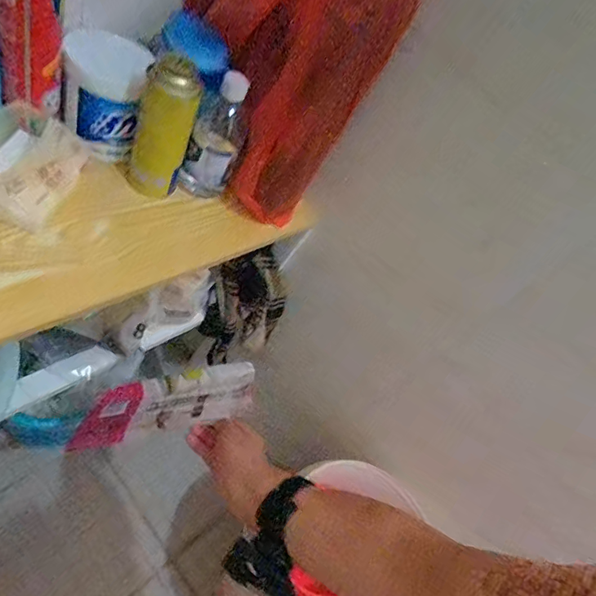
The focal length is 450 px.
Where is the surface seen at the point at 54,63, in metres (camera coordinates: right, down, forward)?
(-0.271, -0.261, 0.494)

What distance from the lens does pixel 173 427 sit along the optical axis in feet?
2.020

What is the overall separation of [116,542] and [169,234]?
2.062ft

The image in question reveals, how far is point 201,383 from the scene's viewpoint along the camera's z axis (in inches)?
25.99

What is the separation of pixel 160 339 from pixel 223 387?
0.134 meters

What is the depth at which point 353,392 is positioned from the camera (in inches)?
31.90

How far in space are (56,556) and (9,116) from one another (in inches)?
28.73

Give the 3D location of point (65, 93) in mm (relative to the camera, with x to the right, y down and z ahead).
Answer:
(-282, -248, 541)

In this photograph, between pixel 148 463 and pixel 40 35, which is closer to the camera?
pixel 40 35

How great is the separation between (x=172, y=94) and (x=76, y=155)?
13.8 centimetres

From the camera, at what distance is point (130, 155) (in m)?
0.582

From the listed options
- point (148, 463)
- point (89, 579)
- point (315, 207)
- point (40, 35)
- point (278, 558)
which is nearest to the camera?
point (278, 558)

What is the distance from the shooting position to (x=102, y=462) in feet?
2.937

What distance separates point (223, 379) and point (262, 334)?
7.04 inches

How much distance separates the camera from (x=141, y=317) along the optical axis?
65.7 cm

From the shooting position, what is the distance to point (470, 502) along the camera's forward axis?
78.1 cm

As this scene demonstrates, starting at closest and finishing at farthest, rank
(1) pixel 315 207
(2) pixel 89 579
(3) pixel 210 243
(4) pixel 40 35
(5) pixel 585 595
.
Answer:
1. (5) pixel 585 595
2. (4) pixel 40 35
3. (3) pixel 210 243
4. (1) pixel 315 207
5. (2) pixel 89 579

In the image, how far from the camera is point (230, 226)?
2.162 feet

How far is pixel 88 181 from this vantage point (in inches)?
21.59

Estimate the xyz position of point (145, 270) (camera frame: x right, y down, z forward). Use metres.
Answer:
(-0.192, -0.035, 0.560)

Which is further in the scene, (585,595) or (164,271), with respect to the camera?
(164,271)

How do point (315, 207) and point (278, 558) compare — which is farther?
point (315, 207)

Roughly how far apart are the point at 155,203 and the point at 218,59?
199 millimetres
